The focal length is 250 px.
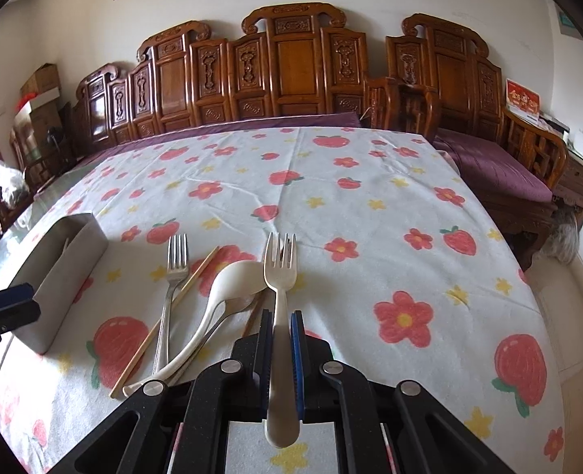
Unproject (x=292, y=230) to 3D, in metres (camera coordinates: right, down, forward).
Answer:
(0.002, -0.007, 0.284)

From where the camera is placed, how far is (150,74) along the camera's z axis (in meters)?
1.09

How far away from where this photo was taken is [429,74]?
2.983 feet

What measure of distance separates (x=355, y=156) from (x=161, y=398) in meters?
0.46

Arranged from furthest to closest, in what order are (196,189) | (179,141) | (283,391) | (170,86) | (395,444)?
(170,86) → (179,141) → (196,189) → (283,391) → (395,444)

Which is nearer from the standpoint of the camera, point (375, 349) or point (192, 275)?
point (375, 349)

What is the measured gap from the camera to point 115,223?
1.104 ft

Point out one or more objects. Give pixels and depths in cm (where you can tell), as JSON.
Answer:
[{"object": "purple-cushioned bench", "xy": [497, 174]}, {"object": "table", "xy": [364, 211], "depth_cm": 30.5}, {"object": "metal fork", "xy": [175, 263], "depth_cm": 25.3}, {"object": "white plastic fork", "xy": [281, 267], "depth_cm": 21.7}, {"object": "white ladle", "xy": [238, 280], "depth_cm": 20.7}]

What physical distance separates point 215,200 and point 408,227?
26.4 cm

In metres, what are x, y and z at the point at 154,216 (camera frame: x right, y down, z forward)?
(-0.205, -0.034, 0.336)

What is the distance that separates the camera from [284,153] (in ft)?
1.52

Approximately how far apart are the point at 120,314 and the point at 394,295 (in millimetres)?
271

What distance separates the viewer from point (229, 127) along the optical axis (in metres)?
1.07

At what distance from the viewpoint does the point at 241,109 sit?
3.819 feet

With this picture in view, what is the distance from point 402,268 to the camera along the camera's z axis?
23.0 centimetres

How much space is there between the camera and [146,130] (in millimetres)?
1262

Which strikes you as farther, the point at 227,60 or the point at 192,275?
the point at 227,60

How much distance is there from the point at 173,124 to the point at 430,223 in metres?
1.44
